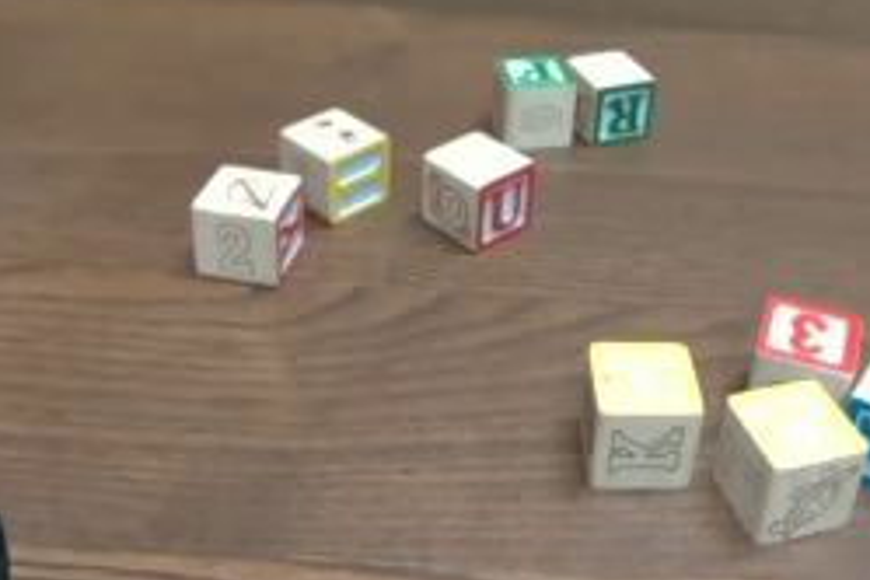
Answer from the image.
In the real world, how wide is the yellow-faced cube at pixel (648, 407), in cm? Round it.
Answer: 3 cm
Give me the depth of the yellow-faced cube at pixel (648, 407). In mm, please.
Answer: 314 mm
